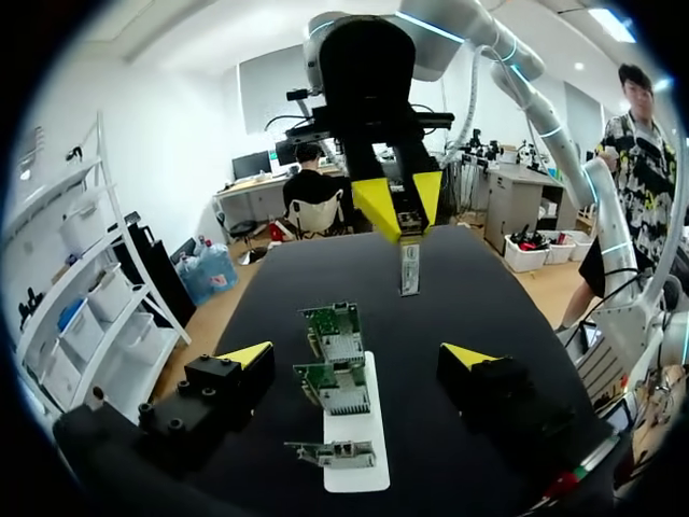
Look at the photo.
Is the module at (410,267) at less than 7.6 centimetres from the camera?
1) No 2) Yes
1
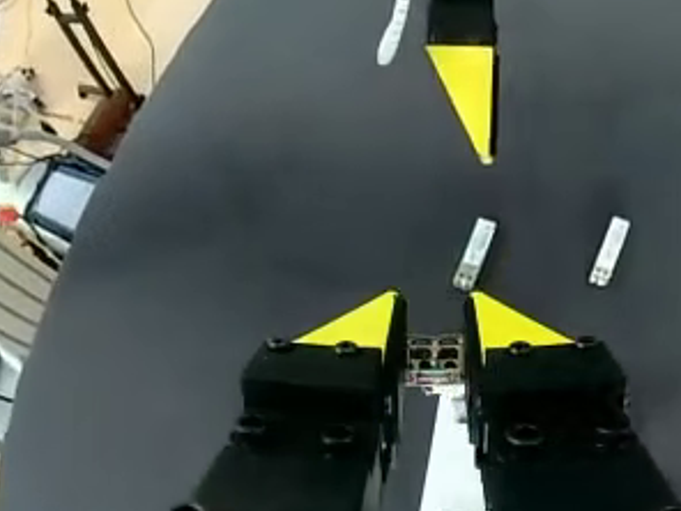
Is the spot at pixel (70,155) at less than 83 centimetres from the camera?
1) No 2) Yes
1
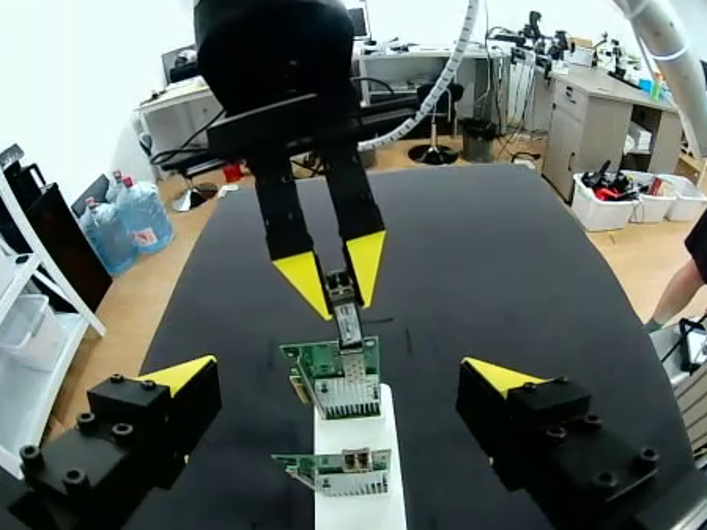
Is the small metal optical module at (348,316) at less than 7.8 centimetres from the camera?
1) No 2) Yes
1
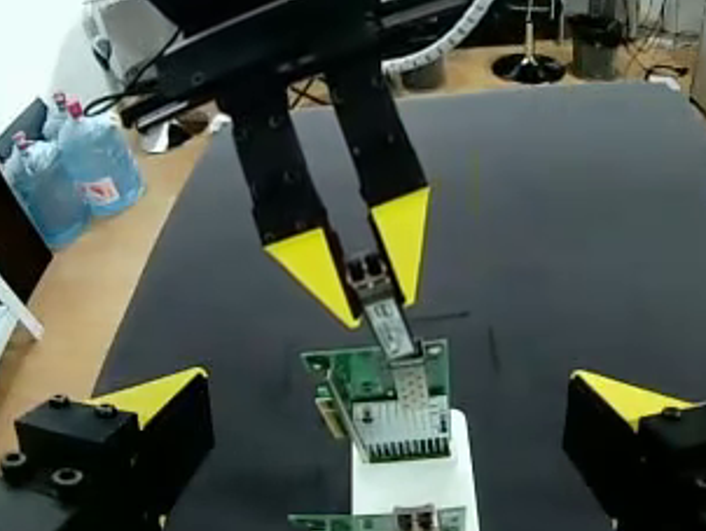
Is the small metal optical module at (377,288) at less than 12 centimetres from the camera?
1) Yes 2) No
2
